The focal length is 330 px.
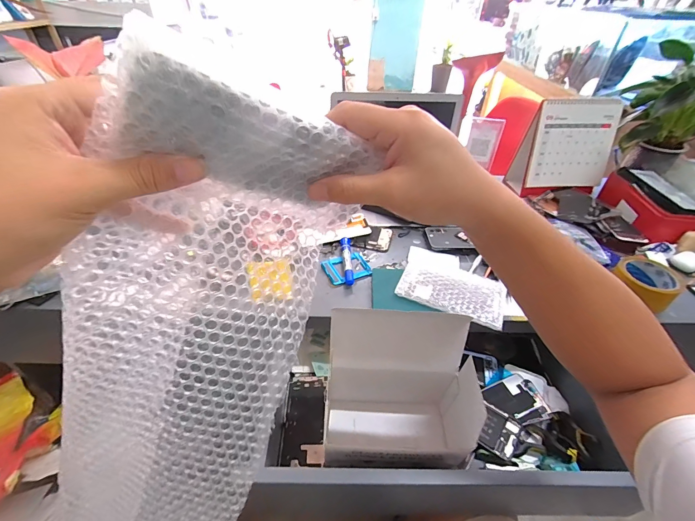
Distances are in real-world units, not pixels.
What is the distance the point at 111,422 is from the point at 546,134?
3.189 feet

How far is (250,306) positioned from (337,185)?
12.2 centimetres

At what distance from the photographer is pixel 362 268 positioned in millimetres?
636

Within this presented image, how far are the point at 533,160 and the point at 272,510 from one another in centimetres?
114.5

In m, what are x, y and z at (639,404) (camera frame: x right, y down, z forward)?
(0.257, 0.126, 0.288)

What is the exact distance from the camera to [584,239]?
67.7 centimetres

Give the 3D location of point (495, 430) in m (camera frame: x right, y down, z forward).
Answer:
(0.247, 0.283, 0.547)

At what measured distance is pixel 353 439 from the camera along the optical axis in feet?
1.737

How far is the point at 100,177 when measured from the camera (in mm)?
181

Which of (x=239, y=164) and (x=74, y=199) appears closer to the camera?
(x=74, y=199)

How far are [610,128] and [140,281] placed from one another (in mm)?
1031

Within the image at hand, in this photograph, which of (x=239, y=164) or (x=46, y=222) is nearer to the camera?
(x=46, y=222)

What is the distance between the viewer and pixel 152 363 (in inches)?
9.53

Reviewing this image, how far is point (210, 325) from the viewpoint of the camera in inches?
10.24

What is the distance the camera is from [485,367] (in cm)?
65.0

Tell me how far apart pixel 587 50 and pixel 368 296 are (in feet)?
8.563

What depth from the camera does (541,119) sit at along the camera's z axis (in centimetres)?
78.4

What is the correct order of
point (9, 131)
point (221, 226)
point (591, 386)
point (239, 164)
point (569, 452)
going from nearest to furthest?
point (9, 131)
point (239, 164)
point (221, 226)
point (591, 386)
point (569, 452)

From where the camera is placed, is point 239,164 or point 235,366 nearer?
point 239,164

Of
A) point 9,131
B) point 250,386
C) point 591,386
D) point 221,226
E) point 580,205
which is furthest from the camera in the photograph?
point 580,205

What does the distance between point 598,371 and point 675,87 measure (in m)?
0.849

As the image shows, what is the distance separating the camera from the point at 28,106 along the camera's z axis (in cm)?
16.8

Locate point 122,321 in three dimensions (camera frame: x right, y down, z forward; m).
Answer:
(-0.155, 0.042, 0.226)
